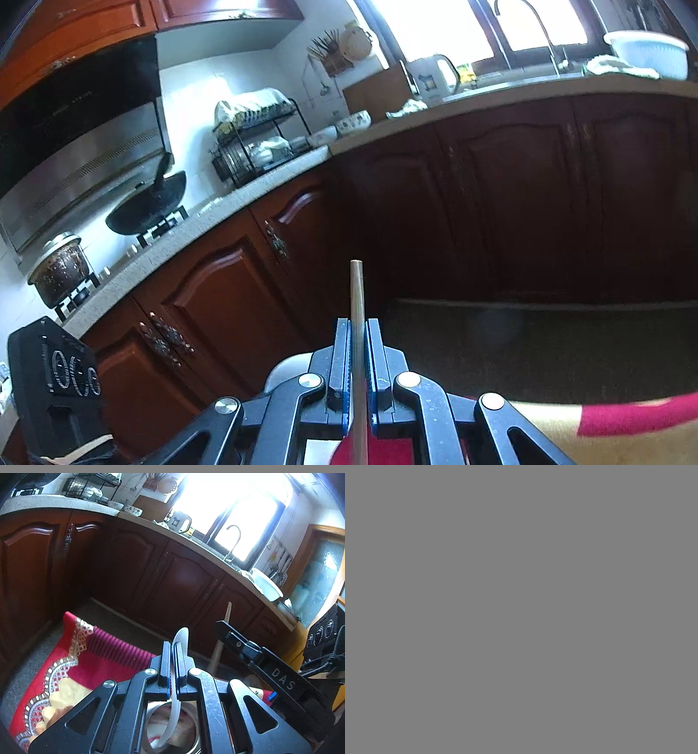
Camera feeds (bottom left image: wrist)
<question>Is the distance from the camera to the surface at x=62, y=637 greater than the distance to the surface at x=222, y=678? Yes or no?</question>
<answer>No.</answer>
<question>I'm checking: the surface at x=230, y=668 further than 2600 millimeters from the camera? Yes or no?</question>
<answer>No.</answer>
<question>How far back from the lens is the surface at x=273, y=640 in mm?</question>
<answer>948 millimeters.</answer>
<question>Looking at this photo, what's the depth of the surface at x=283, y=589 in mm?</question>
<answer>1012 millimeters.</answer>
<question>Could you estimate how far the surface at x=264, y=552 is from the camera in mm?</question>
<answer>1085 millimeters.</answer>
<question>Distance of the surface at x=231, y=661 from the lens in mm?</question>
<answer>1133 millimeters.</answer>
